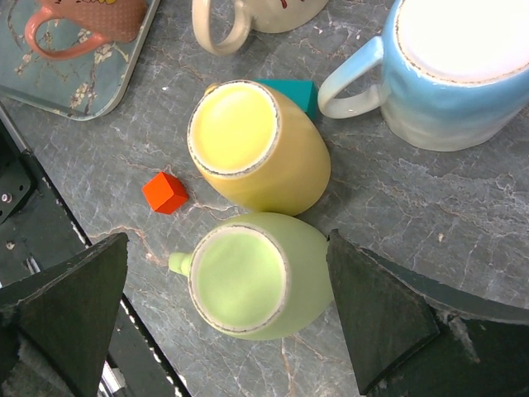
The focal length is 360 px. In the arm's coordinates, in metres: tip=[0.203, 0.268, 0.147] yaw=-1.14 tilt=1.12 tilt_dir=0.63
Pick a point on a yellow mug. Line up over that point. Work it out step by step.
Yellow mug: at (257, 149)
Where the gripper would land: (254, 245)
Offset right in the picture ≈ 0.003 m
Offset up in the picture ≈ 0.052 m
Picture right, in the arm's axes = (cos(yaw), sin(yaw)) = (cos(-1.14), sin(-1.14)) = (0.418, -0.909)
Picture up, in the arm's axes = (-sin(yaw), cos(yaw)) = (0.909, 0.418)
Move = offset right × picture right + offset up × picture up = 0.003 × (0.418, -0.909) + 0.052 × (0.909, 0.418) = (0.049, 0.019) m
New position = tip + move = (0.203, 0.268) + (0.049, 0.019) = (0.252, 0.287) m
Distance to move = √(0.049² + 0.019²) = 0.053 m
Already lined up (within 0.02 m)? 0.053 ≥ 0.02, so no
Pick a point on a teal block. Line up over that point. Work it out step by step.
Teal block: at (298, 90)
Where the gripper would land: (254, 245)
Offset right in the picture ≈ 0.012 m
Offset up in the picture ≈ 0.120 m
Picture right, in the arm's axes = (cos(yaw), sin(yaw)) = (cos(-1.14), sin(-1.14)) = (0.418, -0.909)
Picture up, in the arm's axes = (-sin(yaw), cos(yaw)) = (0.909, 0.418)
Move = offset right × picture right + offset up × picture up = 0.012 × (0.418, -0.909) + 0.120 × (0.909, 0.418) = (0.114, 0.039) m
New position = tip + move = (0.203, 0.268) + (0.114, 0.039) = (0.317, 0.307) m
Distance to move = √(0.114² + 0.039²) = 0.120 m
Already lined up (within 0.02 m)? 0.120 ≥ 0.02, so no
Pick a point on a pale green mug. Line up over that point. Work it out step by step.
Pale green mug: at (254, 266)
Where the gripper would land: (254, 245)
Offset right in the picture ≈ 0.000 m
Offset up in the picture ≈ -0.010 m
Picture right, in the arm's axes = (cos(yaw), sin(yaw)) = (cos(-1.14), sin(-1.14)) = (0.418, -0.909)
Picture up, in the arm's axes = (-sin(yaw), cos(yaw)) = (0.909, 0.418)
Move = offset right × picture right + offset up × picture up = 0.000 × (0.418, -0.909) + (-0.010) × (0.909, 0.418) = (-0.009, -0.004) m
New position = tip + move = (0.203, 0.268) + (-0.009, -0.004) = (0.194, 0.264) m
Distance to move = √((-0.009)² + (-0.004)²) = 0.010 m
Already lined up (within 0.02 m)? 0.010 < 0.02, so yes
